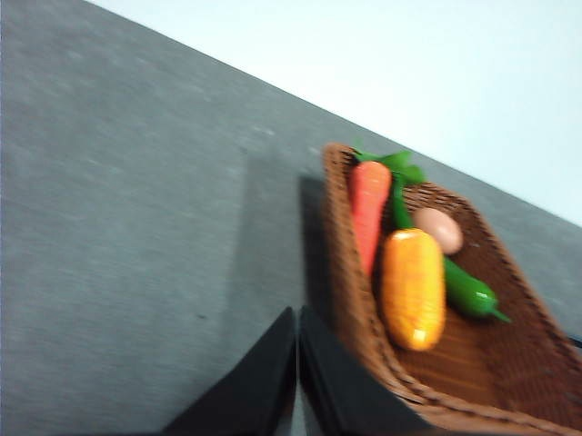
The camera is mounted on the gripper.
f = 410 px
Which way is the green chili pepper at (474, 299) from the fingertips, left or right, and how far? -> 5.9 inches right, more or less.
Approach-axis distance from fingertips to the orange carrot at (370, 179), please. -> 10.8 inches forward.
Relative to where the hand is now, is the orange carrot at (370, 179) left or right? -> Hmm, right.
Starting from the current fingertip position, how should the arm move in the gripper frame to reach the basket at (494, 377)? -> Move the gripper 6.1 inches right, 6.4 inches down and 6.3 inches forward.
Tell me the along-axis distance from the gripper's tips to the green chili pepper at (474, 299). -> 8.0 inches along the approach axis.
